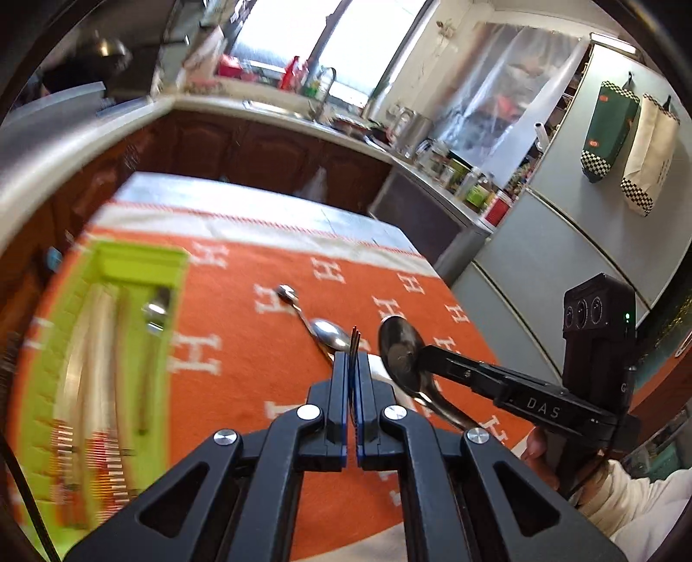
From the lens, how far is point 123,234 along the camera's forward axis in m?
0.259

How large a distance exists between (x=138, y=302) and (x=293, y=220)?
1.068 feet

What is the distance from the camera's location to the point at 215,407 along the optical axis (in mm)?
186

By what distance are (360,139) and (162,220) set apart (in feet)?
4.184

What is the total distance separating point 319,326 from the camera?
0.303 meters

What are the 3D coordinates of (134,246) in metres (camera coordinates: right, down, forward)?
(-0.214, -0.048, 0.207)

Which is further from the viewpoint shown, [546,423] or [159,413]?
[159,413]

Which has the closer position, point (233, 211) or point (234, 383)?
point (234, 383)

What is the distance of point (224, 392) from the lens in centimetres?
20.1

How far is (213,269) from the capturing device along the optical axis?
0.298 m

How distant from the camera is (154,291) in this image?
23.2 centimetres

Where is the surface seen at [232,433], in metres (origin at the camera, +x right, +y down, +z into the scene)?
(-0.033, 0.041, 0.066)

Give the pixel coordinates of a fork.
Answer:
(356,342)

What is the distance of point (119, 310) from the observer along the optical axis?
193 mm

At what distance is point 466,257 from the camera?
89.5cm

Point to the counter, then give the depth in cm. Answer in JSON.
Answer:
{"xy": [242, 195], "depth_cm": 47.3}

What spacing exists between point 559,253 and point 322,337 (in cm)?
71.9

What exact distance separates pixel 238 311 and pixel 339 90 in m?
1.765
